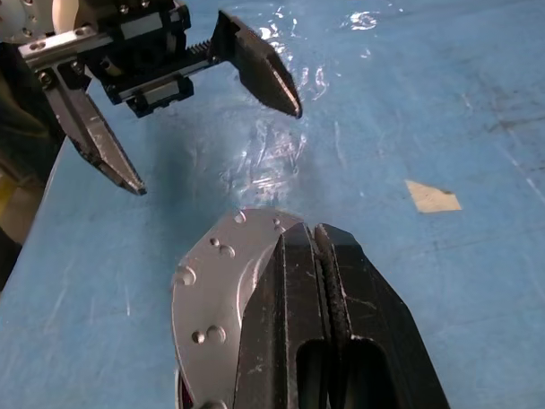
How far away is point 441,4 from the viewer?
36.5 cm

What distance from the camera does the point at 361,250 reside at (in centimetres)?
8.0

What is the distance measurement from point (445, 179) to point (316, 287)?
0.598ft

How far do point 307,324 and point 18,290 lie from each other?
0.771 feet

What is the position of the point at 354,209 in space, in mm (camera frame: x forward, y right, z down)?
(217, 50, 3)

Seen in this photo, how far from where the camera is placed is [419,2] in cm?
37.5

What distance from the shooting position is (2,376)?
0.189 m

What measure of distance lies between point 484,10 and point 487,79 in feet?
0.407

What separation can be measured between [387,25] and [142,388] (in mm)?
374

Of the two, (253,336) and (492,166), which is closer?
(253,336)

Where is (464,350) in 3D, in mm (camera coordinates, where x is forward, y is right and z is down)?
(159, 87, 66)

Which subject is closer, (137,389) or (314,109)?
(137,389)

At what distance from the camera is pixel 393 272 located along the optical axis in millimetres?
188

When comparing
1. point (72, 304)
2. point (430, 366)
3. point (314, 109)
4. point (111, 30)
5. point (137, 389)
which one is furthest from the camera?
point (314, 109)

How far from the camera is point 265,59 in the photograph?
0.160 metres

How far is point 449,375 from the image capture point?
15.4cm

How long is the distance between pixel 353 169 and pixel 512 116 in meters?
0.120

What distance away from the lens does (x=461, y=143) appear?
0.236m

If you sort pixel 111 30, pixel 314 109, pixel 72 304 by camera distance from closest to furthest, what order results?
pixel 111 30 < pixel 72 304 < pixel 314 109

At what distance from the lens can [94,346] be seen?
191 millimetres

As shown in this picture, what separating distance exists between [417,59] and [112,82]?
0.255m

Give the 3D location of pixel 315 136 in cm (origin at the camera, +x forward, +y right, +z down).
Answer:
(26.3, 3.2, -5.0)
